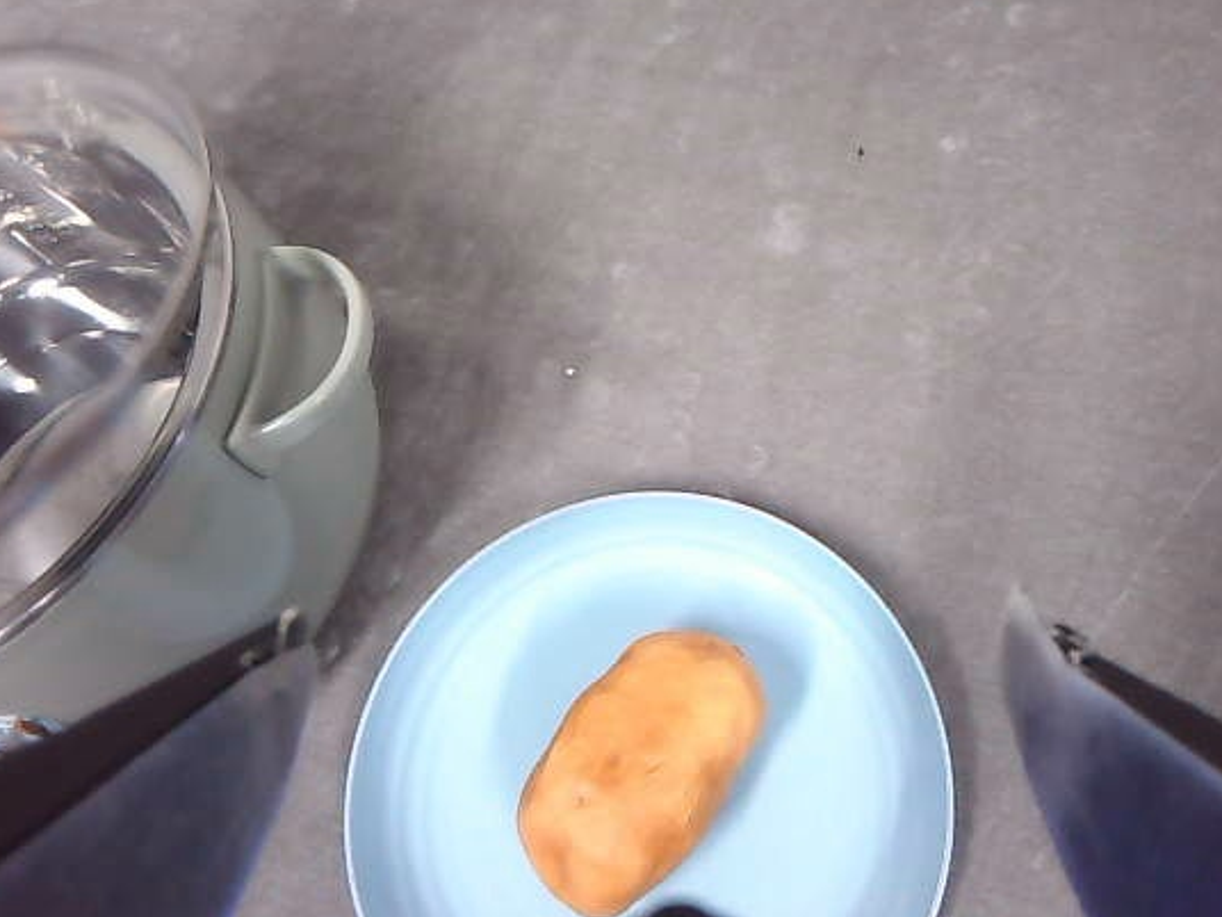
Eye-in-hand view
Would the potato at column 628, row 788 have a smaller row number than the lid at column 64, row 183 in an image array where row 0 is the top?
=> no
Numbering the items starting from the image's right edge, which gets number 1, the potato at column 628, row 788 or the lid at column 64, row 183?
=> the potato
Would choosing the lid at column 64, row 183 be an error if the request was for whichever of the lid at column 64, row 183 and the potato at column 628, row 788 is further left in the image?
=> no
Which side should I shove the plate at column 819, row 861 from, left or right, so it slides out of the frame across the closer side edge?
=> left
